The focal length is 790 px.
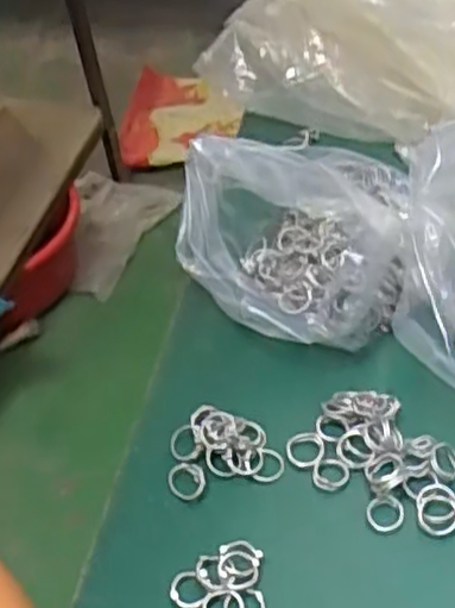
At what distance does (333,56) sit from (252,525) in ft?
1.361

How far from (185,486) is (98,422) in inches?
37.59

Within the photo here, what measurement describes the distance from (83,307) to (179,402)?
1.162 metres

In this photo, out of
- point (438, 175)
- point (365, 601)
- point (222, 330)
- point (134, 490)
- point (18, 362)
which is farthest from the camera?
point (18, 362)

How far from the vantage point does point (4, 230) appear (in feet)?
5.770

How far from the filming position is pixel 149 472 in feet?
1.428

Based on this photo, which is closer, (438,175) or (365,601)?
(365,601)

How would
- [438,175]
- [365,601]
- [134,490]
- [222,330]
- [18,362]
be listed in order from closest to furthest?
[365,601] < [134,490] < [438,175] < [222,330] < [18,362]

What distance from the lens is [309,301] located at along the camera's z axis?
481 mm

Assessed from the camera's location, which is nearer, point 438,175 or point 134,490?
point 134,490

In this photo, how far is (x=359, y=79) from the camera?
2.195 ft

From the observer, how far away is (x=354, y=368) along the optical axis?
19.31 inches

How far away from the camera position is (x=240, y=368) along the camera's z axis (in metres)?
0.492

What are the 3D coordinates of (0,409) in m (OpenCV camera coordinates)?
(-0.393, 0.187, 1.399)

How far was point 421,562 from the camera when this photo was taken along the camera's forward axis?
0.385 meters

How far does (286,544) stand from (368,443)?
78mm

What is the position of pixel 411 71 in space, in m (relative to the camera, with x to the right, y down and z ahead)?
(0.144, -0.175, 0.649)

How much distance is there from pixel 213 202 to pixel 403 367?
0.167m

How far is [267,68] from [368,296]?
0.269 metres

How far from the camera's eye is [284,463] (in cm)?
43.7

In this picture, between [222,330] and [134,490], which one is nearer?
[134,490]

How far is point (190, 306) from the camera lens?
56.6 centimetres

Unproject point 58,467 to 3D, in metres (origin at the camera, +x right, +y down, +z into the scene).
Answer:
(-0.288, 0.278, 1.346)
